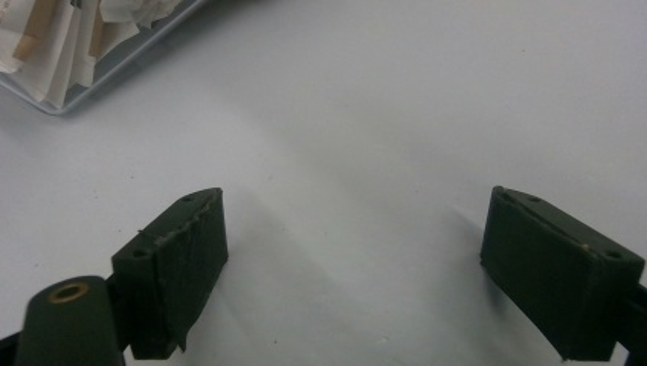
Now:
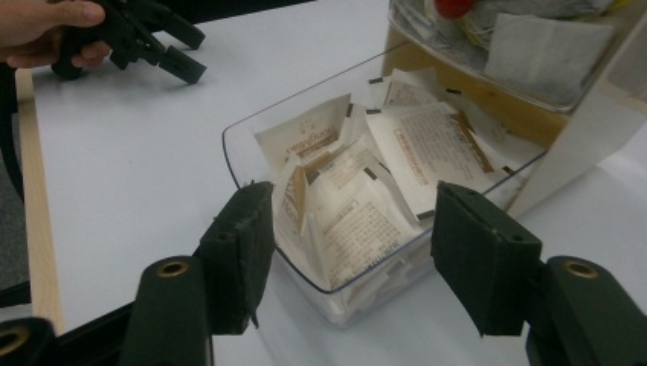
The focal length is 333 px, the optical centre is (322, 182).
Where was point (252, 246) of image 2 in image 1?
on the gripper
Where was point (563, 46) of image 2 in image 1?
out of view
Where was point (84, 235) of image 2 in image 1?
out of view
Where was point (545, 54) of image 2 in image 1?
out of view
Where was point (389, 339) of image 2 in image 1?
[137, 116]
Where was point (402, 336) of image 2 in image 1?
[154, 110]
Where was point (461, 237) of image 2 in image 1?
on the gripper
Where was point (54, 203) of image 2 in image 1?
out of view
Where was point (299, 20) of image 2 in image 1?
out of view
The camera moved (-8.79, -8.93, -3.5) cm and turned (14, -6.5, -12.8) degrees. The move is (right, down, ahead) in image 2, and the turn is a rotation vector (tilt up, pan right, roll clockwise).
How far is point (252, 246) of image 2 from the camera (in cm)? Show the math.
Same point in image 1: it moves with the camera, so can't triangulate
Depth: about 7.6 cm
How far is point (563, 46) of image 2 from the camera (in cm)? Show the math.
Same point in image 1: out of view, so can't triangulate
Depth: about 12.6 cm
